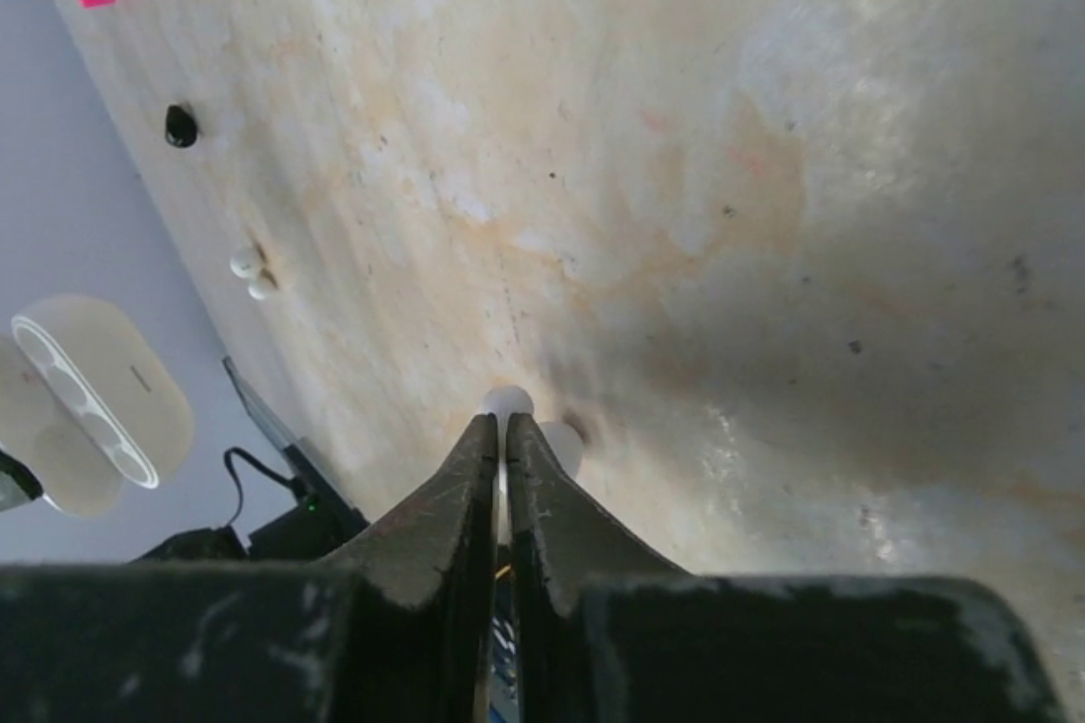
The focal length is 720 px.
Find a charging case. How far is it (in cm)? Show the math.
Pixel: (69, 393)
Opposite edges: (13, 320), (135, 483)
Apparent size = sqrt((135 - 13)^2 + (483 - 320)^2) = 204 px
Actual size ≈ 6.2 cm
Distance = focal length * actual size / apparent size = 720 * 6.2 / 204 = 21.9 cm
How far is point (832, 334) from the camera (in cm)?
9.3
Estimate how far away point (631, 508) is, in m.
0.162
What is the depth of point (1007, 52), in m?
0.063
